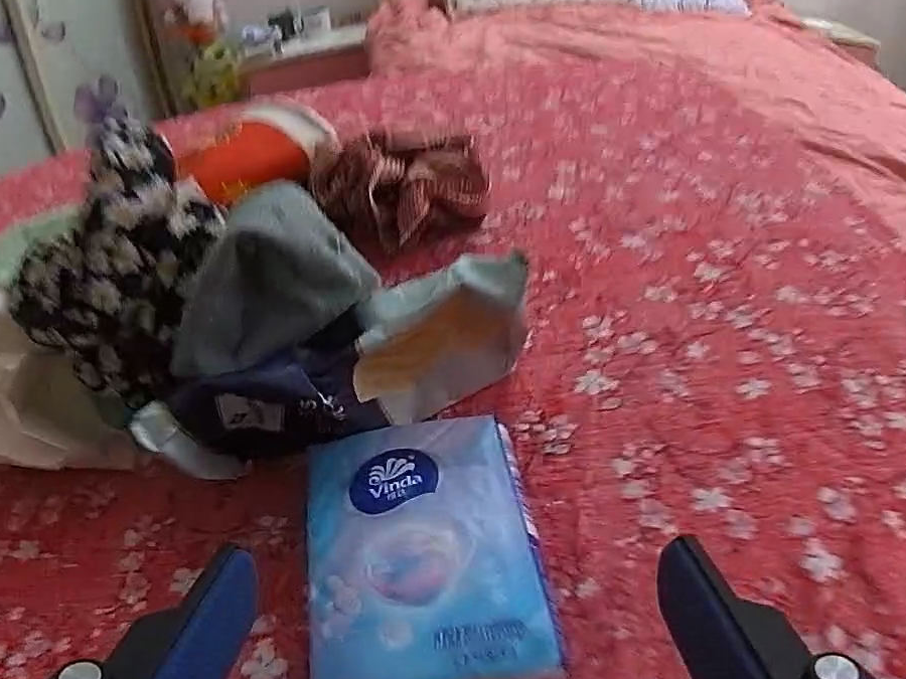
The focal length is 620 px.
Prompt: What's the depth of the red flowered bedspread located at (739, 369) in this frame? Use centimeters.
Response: approx. 18.7 centimeters

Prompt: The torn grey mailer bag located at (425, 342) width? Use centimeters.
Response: approx. 2.8 centimeters

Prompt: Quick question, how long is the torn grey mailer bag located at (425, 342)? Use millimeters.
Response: approx. 95 millimeters

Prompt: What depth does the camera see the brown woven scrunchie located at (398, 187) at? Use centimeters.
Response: approx. 22.9 centimeters

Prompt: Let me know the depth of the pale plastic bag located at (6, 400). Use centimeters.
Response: approx. 14.1 centimeters

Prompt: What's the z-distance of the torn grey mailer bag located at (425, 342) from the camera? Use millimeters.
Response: approx. 160 millimeters

